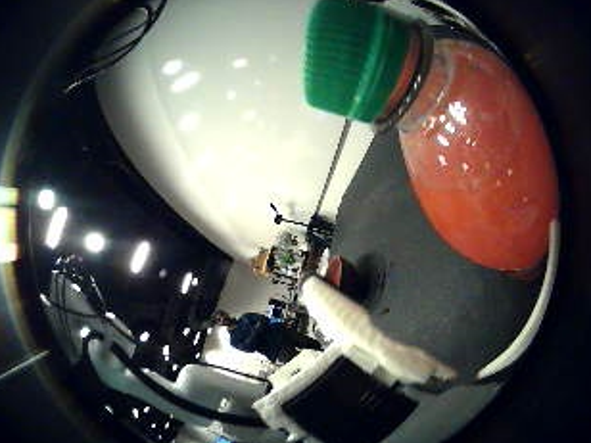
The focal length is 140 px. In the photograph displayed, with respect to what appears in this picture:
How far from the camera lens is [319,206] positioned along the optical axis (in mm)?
1285

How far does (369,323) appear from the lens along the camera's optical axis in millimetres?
270

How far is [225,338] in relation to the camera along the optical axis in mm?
4004

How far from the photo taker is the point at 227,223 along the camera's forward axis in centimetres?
236.1

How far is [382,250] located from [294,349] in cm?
163.2

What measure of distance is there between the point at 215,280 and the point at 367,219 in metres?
5.910

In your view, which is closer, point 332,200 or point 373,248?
point 373,248

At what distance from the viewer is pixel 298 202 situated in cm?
130.2

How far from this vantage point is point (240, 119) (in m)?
0.751

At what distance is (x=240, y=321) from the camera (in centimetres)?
149.3

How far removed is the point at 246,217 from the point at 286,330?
147.2 cm

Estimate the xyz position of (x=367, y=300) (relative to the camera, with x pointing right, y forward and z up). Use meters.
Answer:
(0.186, 0.333, -0.205)

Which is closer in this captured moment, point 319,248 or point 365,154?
point 365,154

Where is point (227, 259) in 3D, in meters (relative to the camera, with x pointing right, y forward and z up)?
(-2.708, 5.489, -1.535)

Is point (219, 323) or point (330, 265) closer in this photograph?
point (330, 265)

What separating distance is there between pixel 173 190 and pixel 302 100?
247.2 cm

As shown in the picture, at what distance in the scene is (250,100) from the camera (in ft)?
2.075

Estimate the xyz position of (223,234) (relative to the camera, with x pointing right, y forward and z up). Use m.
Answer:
(-1.579, 3.055, -0.299)

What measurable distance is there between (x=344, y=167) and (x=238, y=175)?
88.0 cm

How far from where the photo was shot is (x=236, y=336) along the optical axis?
4.336 feet

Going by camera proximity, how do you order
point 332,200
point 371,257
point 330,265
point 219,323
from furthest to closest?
point 219,323
point 332,200
point 330,265
point 371,257

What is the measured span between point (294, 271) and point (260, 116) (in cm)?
171.8

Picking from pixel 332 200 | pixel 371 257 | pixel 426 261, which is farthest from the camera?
pixel 332 200
